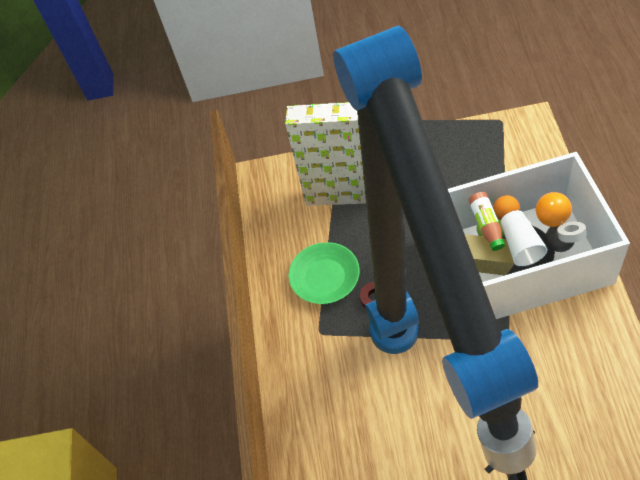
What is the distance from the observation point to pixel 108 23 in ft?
12.792

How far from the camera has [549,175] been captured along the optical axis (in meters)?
1.850

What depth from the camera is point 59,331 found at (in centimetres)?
297.9

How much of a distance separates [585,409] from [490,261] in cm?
36.5

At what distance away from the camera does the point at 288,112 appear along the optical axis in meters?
1.802

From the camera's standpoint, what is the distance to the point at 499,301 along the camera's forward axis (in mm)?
1737

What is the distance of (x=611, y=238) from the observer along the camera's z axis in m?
1.737

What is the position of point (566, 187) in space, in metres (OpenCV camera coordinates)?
(0.585, -0.125, 1.909)

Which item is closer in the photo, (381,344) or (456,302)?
(456,302)

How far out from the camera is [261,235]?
6.609 feet

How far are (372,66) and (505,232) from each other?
0.842 meters

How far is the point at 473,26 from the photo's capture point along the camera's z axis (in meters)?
3.561

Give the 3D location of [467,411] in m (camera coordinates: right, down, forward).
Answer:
(0.184, 0.214, 1.002)

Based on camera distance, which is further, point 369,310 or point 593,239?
point 593,239

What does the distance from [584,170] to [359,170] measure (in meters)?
0.510

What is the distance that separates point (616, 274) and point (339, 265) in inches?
24.72

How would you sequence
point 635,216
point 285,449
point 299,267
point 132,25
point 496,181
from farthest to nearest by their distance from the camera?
point 132,25 → point 635,216 → point 299,267 → point 496,181 → point 285,449
